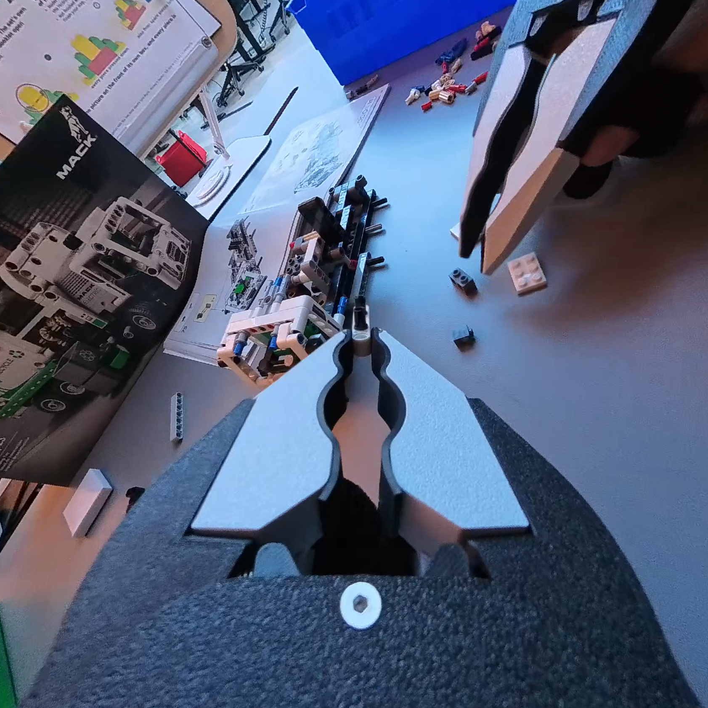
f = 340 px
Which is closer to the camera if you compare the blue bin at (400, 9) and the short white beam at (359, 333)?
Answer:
the short white beam
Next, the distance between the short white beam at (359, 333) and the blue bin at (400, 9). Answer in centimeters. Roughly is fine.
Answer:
46 cm
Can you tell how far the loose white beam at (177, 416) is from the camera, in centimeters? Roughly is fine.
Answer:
32 cm
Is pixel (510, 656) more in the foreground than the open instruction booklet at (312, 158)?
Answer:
yes
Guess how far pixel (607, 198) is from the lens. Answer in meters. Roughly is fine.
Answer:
0.20 m
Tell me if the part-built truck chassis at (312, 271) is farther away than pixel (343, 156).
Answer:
no
